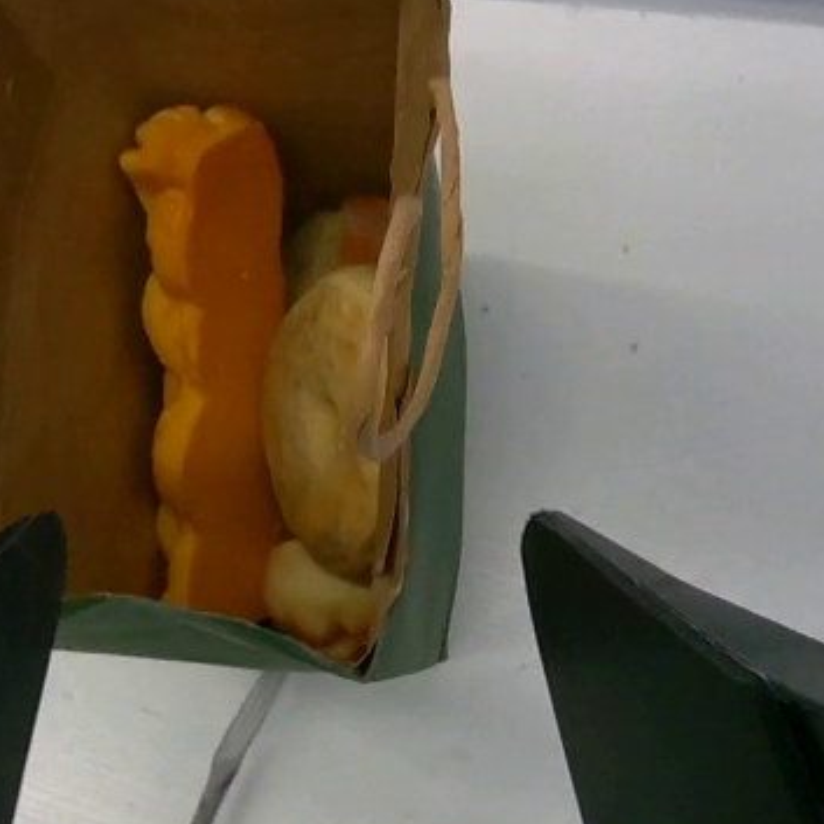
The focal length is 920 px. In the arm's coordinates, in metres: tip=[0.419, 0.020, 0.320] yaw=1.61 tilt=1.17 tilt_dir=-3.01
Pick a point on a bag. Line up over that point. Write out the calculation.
Bag: pixel (290, 3)
Going straight down, the gripper lands at: (442, 591)
Gap right in the image ~ -0.025 m
Gap up in the image ~ 0.176 m
Image right, in the arm's axes = (cos(yaw), sin(yaw)) = (cos(1.61), sin(1.61)) = (-0.039, 0.999)
Image up, in the arm's axes = (-sin(yaw), cos(yaw)) = (-0.999, -0.039)
Move = gap right * image right + gap up * image up = -0.025 * (-0.039, 0.999) + 0.176 * (-0.999, -0.039) = (-0.175, -0.032) m
Goal = tip + move = (0.419, 0.020) + (-0.175, -0.032) = (0.244, -0.012) m
Distance to move = sqrt((-0.175)**2 + (-0.032)**2) = 0.178 m
Lined up before moving (within 0.02 m)? 0.178 >= 0.02, so no
